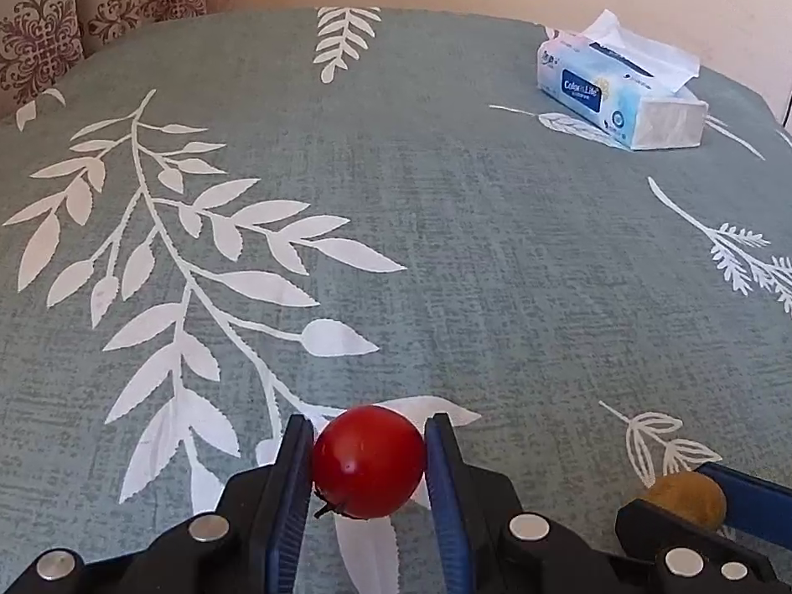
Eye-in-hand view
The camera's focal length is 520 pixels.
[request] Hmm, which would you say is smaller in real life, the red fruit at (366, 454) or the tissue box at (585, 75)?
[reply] the red fruit
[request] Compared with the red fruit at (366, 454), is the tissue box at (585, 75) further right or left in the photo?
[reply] right
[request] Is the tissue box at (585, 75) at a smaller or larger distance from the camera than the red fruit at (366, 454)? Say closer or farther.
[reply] farther
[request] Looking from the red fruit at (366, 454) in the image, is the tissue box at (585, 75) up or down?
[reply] up
